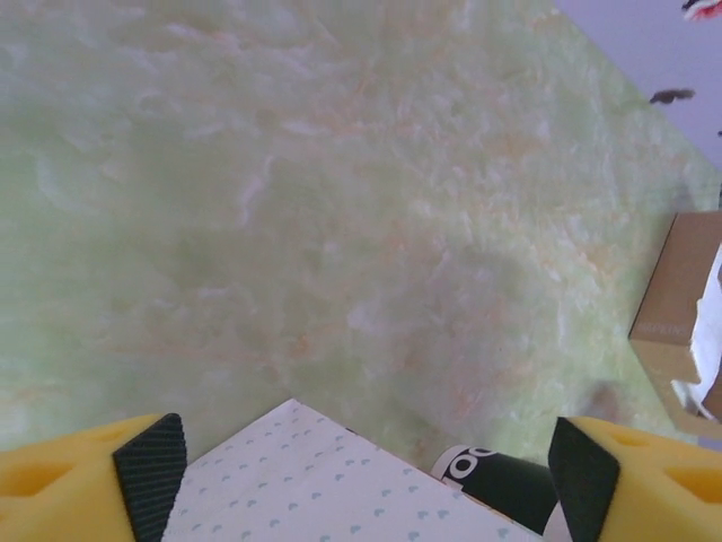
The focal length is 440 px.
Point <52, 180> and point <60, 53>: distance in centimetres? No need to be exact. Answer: In the real scene, point <52, 180> and point <60, 53> are separated by 5 centimeters, point to point.
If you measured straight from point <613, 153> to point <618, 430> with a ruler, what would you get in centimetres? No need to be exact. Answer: Straight-line distance, point <613, 153> to point <618, 430>: 47 centimeters.
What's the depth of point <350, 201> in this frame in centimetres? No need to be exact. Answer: Point <350, 201> appears at a camera distance of 27 centimeters.
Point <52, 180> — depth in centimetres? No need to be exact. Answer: Point <52, 180> is at a depth of 18 centimeters.
